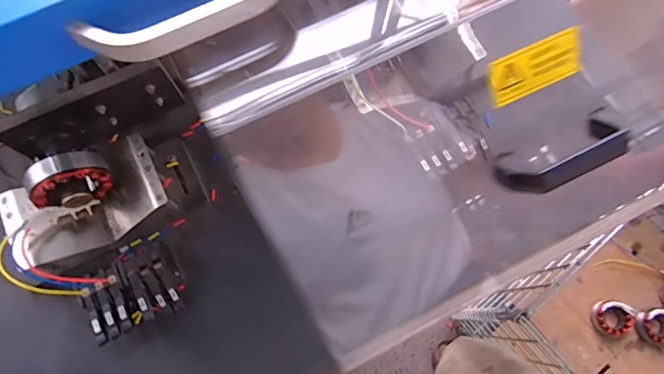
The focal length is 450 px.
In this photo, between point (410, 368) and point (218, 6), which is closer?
point (218, 6)

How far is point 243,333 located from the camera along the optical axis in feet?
1.779

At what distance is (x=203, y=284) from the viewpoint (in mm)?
554

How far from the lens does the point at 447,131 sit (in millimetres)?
565

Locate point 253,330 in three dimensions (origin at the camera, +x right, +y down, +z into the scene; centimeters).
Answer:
(-9.6, 17.6, 54.7)

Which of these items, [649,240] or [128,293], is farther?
[649,240]

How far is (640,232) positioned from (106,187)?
4.142 ft

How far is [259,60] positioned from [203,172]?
186mm

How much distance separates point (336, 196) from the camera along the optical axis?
590mm

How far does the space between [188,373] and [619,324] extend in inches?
41.48

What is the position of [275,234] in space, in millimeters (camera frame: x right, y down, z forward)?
(-73, 62, 578)

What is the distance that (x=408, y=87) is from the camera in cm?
58.7

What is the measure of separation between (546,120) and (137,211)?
537mm

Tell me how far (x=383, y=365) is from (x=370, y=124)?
831 millimetres

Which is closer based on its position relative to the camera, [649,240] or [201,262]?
[201,262]

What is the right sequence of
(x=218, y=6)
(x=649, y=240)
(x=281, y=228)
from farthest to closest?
1. (x=649, y=240)
2. (x=281, y=228)
3. (x=218, y=6)

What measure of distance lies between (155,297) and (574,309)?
1.033m

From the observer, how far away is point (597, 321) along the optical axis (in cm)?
110.9

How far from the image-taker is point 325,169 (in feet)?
2.002

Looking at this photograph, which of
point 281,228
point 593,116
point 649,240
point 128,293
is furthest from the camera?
point 649,240

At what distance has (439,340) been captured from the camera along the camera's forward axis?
1.243 meters

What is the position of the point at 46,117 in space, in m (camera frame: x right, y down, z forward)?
(-0.309, -0.075, 0.484)

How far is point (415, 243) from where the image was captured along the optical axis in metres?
0.578
